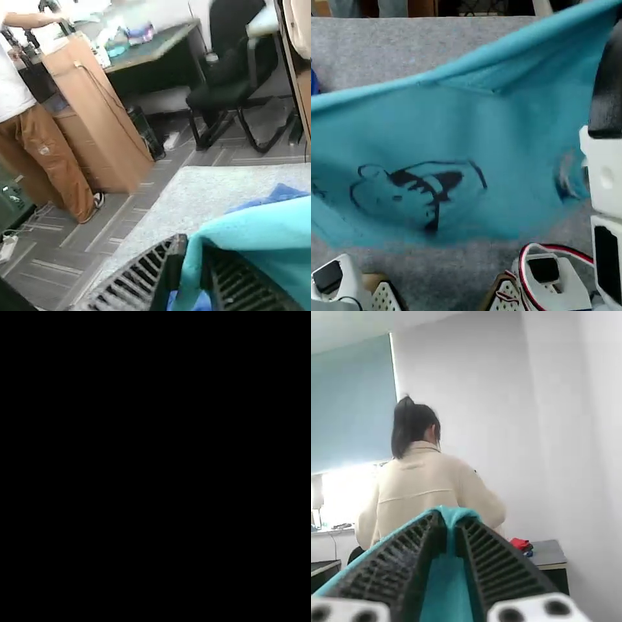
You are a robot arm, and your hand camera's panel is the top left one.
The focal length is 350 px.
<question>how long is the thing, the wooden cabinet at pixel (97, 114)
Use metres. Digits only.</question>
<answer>0.95</answer>
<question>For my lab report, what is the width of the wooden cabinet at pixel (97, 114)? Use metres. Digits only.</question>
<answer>0.39</answer>
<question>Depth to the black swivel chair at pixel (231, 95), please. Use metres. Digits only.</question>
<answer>1.94</answer>
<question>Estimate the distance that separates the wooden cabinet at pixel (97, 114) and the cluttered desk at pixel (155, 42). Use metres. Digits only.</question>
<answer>0.60</answer>
